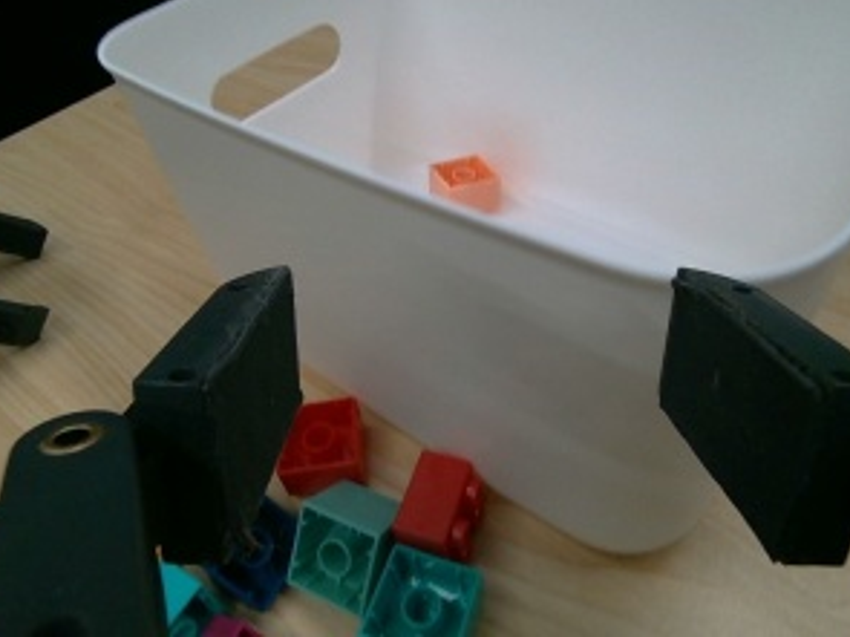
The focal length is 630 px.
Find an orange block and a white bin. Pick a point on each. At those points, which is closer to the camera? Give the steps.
Orange block: pixel (465, 180), depth ≈ 35.8 cm
White bin: pixel (690, 87), depth ≈ 27.1 cm
Compare the depths: 27.1 < 35.8
Answer: white bin
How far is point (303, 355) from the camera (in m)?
0.28
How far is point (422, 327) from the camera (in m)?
0.18
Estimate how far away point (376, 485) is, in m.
0.25
